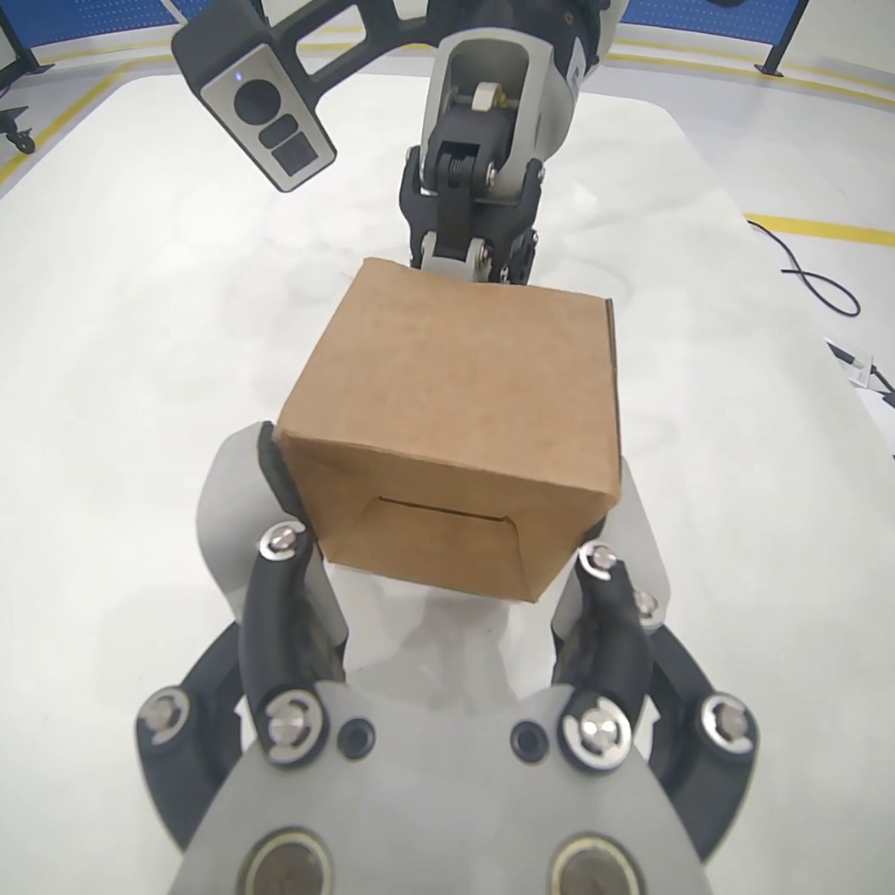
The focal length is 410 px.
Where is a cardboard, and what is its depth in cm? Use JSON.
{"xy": [447, 436], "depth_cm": 9.1}
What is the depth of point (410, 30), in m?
0.161
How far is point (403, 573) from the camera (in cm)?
13.5
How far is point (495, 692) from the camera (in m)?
0.141
